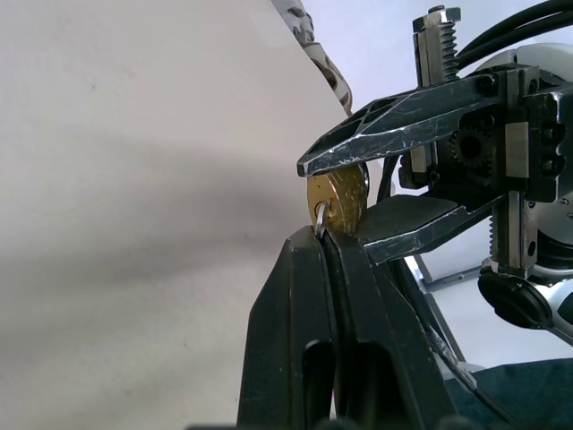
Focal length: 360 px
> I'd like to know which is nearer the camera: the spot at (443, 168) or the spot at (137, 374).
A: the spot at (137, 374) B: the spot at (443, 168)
B
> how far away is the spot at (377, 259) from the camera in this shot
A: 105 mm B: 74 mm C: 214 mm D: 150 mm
A
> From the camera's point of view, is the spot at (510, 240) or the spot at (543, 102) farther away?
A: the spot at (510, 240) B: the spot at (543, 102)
A
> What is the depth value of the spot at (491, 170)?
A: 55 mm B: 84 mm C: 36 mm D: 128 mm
D
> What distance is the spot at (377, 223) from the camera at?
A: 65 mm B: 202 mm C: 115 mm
C
